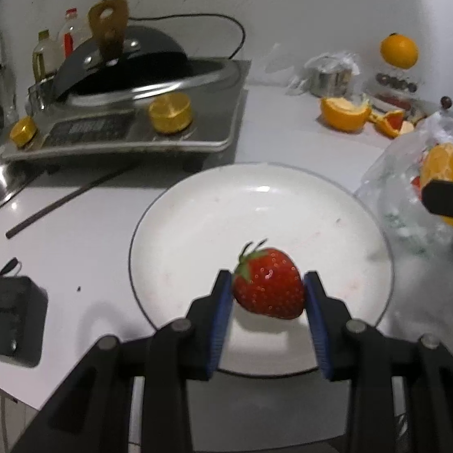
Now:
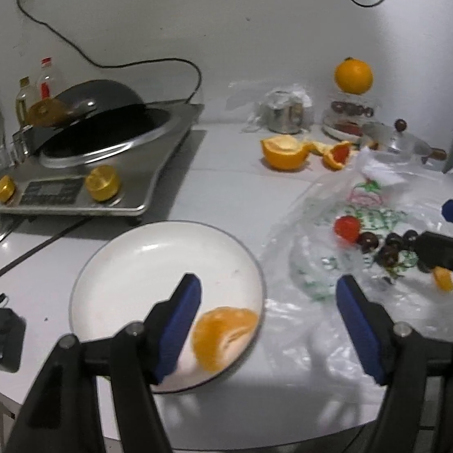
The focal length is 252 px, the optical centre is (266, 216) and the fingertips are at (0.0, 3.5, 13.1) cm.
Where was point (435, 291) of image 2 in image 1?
out of view
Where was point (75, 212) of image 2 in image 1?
[126, 148]
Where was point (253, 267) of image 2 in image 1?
[364, 216]
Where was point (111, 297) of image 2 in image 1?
[182, 255]
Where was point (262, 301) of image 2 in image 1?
[387, 253]
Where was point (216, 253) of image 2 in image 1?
[313, 200]
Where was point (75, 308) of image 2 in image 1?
[135, 269]
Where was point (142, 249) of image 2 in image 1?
[219, 195]
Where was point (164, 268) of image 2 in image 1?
[249, 219]
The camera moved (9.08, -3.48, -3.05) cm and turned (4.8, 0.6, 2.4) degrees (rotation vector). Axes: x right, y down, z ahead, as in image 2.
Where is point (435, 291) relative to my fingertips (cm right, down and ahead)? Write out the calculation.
In image 1: out of view, so can't triangulate
Depth by eye ≈ 24.4 cm
Right of the camera ≈ 20.5 cm
Down from the camera ≈ 9.1 cm
From the fingertips = (right, down, depth) - fingertips = (20.5, 9.1, 24.4) - (0.0, 3.5, 13.1) = (20.5, 5.6, 11.3) cm
If I closed now, would that point be between the fingertips? no
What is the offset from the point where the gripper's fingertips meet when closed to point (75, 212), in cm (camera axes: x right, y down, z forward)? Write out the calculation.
In image 1: (126, 148)
Lens distortion: too large to triangulate
Depth by eye ≈ 23.3 cm
Right of the camera ≈ -22.5 cm
Down from the camera ≈ -0.5 cm
From the fingertips = (right, down, depth) - fingertips = (-22.5, -0.5, 23.3) - (0.0, 3.5, 13.1) = (-22.5, -4.0, 10.2) cm
If I closed now, would that point be between the fingertips? no
